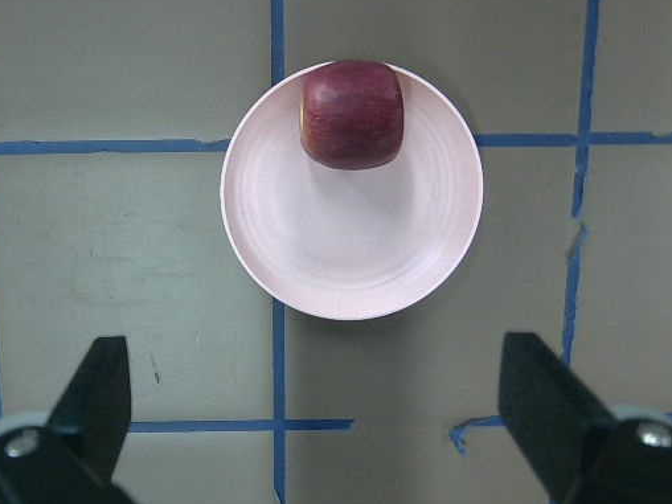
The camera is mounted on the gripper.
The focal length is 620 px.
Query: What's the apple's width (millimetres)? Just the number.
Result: 67
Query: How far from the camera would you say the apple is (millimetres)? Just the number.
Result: 403
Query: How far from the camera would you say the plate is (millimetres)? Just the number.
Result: 492
